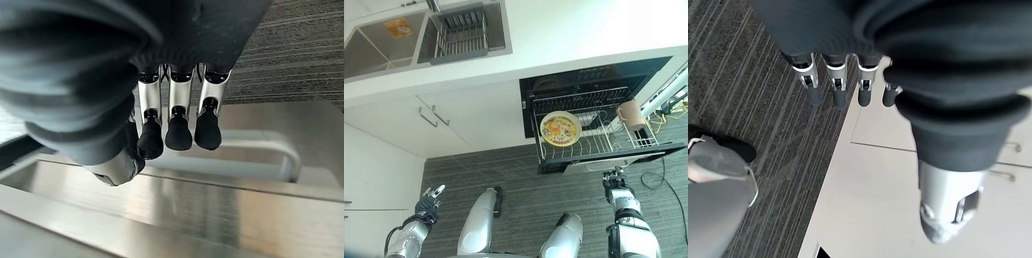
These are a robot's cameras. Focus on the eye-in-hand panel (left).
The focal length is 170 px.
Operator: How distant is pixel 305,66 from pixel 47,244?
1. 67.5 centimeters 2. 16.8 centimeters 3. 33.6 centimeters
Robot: 1. 67.5 centimeters
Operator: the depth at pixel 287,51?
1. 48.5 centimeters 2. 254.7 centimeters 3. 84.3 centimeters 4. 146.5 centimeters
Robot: 1. 48.5 centimeters
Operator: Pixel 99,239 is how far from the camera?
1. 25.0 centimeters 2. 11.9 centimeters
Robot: 2. 11.9 centimeters
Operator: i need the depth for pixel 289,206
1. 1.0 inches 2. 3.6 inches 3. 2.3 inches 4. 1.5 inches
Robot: 2. 3.6 inches
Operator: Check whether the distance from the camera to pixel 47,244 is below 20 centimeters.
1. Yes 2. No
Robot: 1. Yes
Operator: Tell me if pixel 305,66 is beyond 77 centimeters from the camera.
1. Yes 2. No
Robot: 2. No
